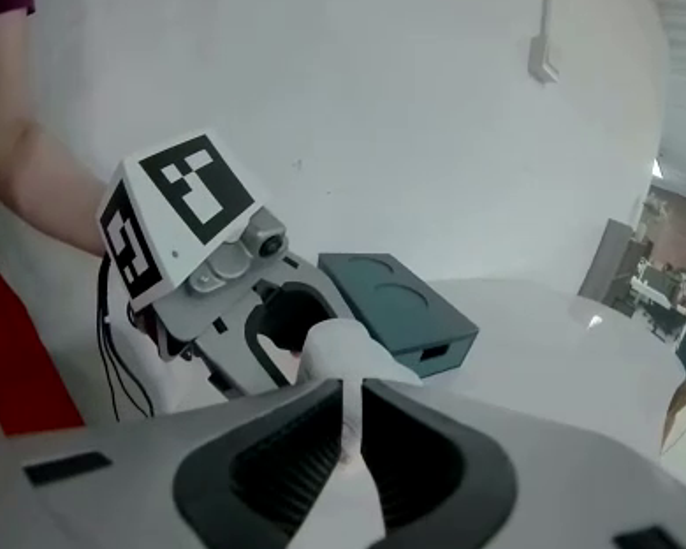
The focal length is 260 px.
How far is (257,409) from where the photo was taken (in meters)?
0.082

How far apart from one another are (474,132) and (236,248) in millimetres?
526

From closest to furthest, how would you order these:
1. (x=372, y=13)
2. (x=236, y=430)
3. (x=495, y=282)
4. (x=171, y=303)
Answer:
(x=236, y=430) < (x=171, y=303) < (x=372, y=13) < (x=495, y=282)

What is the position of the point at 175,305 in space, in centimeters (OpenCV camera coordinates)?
(-8.5, 1.7, 12.3)

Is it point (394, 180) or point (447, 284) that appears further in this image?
point (447, 284)

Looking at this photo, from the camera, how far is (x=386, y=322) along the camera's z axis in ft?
1.026

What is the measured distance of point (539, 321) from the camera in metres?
0.531

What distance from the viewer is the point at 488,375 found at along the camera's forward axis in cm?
35.6

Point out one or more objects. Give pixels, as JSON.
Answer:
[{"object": "lid", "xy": [345, 349]}]

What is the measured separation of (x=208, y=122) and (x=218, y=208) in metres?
0.265

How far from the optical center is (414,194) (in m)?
0.477

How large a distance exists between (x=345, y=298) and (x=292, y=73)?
0.325 meters

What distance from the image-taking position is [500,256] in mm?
685

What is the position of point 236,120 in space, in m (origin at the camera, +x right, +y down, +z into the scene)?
(-0.147, -0.207, 0.311)

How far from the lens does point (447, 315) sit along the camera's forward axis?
352mm

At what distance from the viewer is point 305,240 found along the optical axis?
44.0 cm

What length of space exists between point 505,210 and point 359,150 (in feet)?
1.466

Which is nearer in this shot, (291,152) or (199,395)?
(199,395)
